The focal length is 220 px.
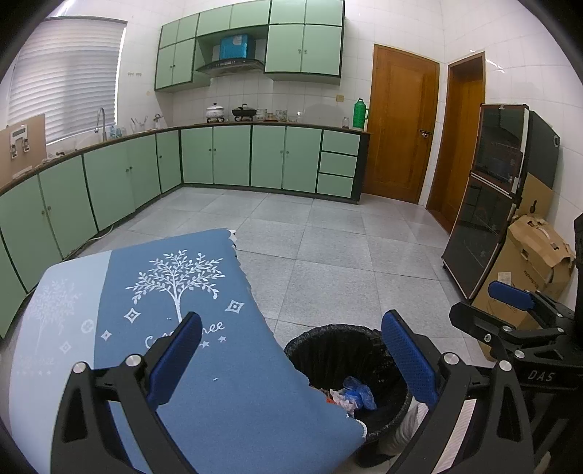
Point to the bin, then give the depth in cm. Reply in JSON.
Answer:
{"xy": [349, 368], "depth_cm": 59.5}

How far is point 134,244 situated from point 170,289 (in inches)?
53.89

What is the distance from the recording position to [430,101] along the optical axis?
1.893 meters

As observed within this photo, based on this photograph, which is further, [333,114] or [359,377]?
[333,114]

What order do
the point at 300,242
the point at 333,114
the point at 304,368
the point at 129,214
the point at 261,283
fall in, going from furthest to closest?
the point at 333,114
the point at 129,214
the point at 300,242
the point at 261,283
the point at 304,368

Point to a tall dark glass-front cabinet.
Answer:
(488,204)

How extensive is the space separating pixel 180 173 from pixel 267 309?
2.198 m

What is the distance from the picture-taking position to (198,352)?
266 mm

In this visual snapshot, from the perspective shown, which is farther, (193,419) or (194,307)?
(194,307)

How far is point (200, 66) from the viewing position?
1757 millimetres

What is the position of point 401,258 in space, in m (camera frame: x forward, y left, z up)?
(1.453, -0.779, -0.071)

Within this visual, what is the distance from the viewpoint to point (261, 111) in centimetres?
200.7

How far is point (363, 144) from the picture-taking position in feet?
6.313

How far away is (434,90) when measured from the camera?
1797 mm

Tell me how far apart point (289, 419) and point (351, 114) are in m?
2.761

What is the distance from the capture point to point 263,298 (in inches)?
41.70

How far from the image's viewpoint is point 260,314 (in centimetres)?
34.4

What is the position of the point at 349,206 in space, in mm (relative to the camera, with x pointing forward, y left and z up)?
(2221, -596, 426)

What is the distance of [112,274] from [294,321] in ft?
2.480
